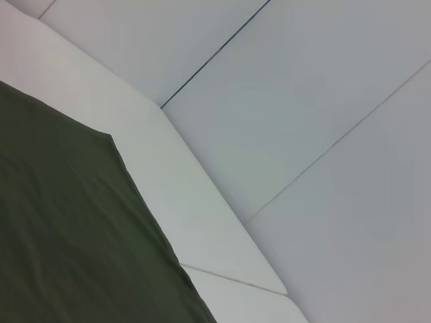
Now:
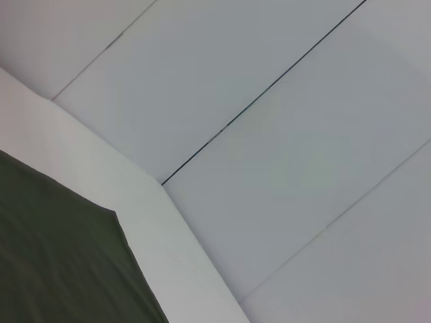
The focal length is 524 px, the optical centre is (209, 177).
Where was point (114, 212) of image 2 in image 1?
[110, 136]
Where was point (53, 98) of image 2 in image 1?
[39, 16]
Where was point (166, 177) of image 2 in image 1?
[165, 100]
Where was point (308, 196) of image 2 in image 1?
[313, 114]
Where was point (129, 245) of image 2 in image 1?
[127, 170]
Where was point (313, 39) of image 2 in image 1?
out of view
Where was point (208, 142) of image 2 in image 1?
[208, 62]
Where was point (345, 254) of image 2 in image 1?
[351, 173]
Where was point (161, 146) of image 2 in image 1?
[159, 67]
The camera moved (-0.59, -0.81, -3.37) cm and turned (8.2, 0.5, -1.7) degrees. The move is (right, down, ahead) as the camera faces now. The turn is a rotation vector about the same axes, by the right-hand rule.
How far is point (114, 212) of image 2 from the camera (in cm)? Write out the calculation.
Same point in image 1: (110, 136)
Lens distortion: small
Corrected for the turn = (110, 136) rotated by (-8.2, -0.5, 1.7) degrees = (106, 208)
Shift in x = 106 − 114 = -8 px, too small to triangulate
Depth ≈ 79.9 cm
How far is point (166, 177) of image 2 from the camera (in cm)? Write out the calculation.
Same point in image 1: (165, 100)
Lens distortion: small
Corrected for the turn = (165, 100) rotated by (-8.2, -0.5, 1.7) degrees = (162, 174)
Shift in x = 162 − 166 = -4 px, too small to triangulate
Depth ≈ 131.6 cm
